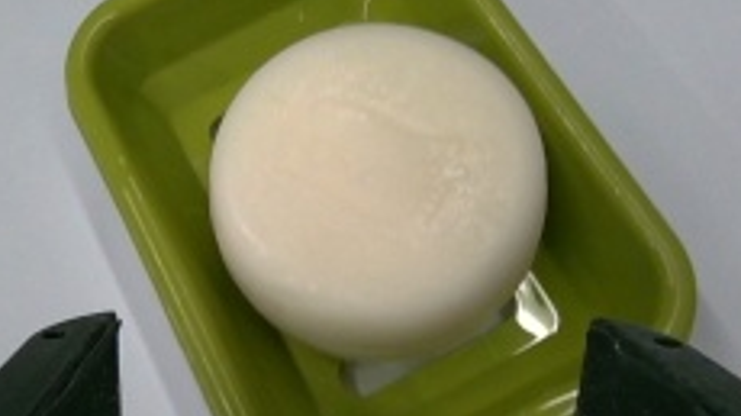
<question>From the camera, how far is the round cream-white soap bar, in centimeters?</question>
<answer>12.6 centimeters</answer>
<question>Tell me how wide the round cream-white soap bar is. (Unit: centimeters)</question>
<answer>6.2 centimeters</answer>
